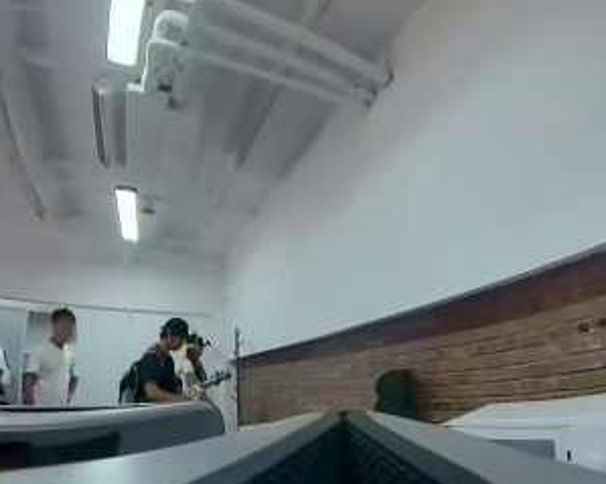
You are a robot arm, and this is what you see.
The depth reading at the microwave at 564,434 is 0.41 m.
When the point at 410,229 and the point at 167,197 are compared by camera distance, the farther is the point at 167,197.
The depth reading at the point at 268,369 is 3.25 m.
